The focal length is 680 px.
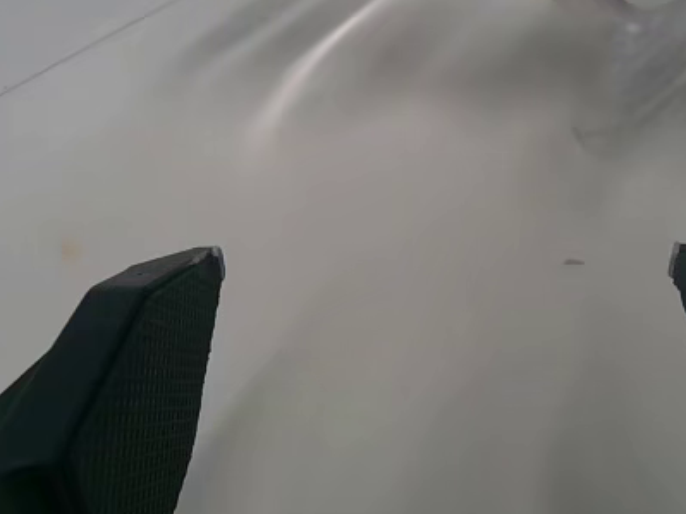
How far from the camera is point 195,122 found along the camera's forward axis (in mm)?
245

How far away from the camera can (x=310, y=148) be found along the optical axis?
0.230m

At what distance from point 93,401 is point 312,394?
0.096 metres

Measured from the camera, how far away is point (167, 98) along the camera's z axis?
0.844 feet

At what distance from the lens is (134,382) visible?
0.073 metres

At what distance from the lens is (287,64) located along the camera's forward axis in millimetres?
272

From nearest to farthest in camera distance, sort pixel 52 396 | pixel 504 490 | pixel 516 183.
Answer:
pixel 52 396 < pixel 504 490 < pixel 516 183

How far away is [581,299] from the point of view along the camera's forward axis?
0.170 meters

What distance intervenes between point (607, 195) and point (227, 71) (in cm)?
15.5

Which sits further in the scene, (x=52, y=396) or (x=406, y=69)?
(x=406, y=69)

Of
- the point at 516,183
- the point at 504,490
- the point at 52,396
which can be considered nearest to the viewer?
the point at 52,396

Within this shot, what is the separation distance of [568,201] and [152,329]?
0.152 metres

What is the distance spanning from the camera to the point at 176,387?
0.085 m

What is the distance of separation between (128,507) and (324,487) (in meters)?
0.076

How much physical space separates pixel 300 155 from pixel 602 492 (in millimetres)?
141

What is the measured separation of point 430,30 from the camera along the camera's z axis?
284mm

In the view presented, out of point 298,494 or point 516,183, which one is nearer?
point 298,494

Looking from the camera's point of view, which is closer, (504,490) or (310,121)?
(504,490)

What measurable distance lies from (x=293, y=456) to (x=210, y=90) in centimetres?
16.1

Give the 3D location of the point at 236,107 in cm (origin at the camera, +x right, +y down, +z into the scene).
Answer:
(-3.9, -5.5, 25.1)

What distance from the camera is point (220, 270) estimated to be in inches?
4.18

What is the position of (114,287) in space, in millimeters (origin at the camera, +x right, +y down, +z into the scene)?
(-26, 3, 80)

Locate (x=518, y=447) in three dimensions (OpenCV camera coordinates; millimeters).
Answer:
(37, 40, 143)
